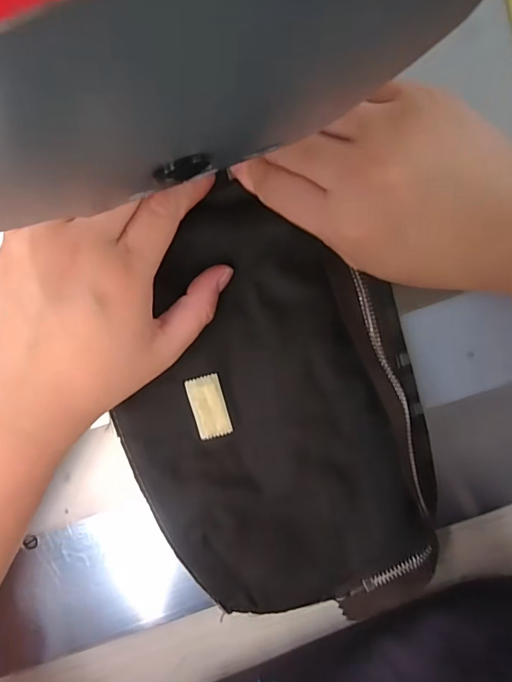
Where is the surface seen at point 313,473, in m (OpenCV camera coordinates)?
(0.032, 0.075, 0.246)

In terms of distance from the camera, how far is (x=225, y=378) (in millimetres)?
240

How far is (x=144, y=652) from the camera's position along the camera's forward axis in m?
0.273

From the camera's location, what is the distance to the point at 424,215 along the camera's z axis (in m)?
0.178

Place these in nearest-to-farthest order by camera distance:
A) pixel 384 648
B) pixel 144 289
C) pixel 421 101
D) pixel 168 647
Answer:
pixel 421 101 < pixel 144 289 < pixel 384 648 < pixel 168 647

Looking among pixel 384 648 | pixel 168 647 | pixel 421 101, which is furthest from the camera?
pixel 168 647

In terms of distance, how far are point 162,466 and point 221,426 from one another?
3.9cm

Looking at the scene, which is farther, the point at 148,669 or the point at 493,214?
the point at 148,669

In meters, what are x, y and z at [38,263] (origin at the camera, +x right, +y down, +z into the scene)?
(-0.090, -0.032, 0.185)

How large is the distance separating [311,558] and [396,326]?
13.9 cm

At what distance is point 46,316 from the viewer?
7.26 inches

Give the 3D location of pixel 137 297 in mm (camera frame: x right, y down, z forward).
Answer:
(-51, -19, 194)

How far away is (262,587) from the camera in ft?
0.813

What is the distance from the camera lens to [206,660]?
26.9 cm

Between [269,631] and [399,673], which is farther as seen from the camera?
[269,631]

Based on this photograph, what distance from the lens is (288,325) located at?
0.237 meters

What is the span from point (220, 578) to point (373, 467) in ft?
0.355

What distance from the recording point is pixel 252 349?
240 millimetres

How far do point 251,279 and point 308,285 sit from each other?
3.0 centimetres

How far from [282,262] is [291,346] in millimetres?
44

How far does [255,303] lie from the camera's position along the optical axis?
0.239 meters

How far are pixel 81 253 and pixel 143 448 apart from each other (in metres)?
0.112

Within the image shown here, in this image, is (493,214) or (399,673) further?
(399,673)
